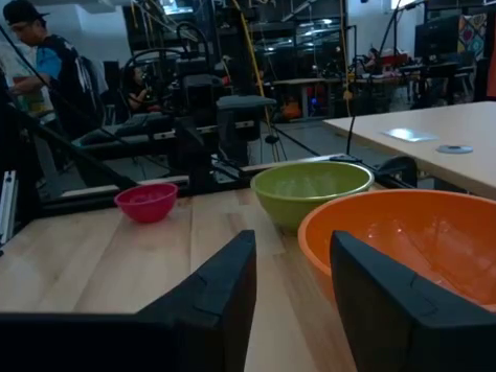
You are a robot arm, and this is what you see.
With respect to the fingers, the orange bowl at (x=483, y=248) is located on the right.
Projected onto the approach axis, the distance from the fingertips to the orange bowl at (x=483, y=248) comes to 18.7 cm.
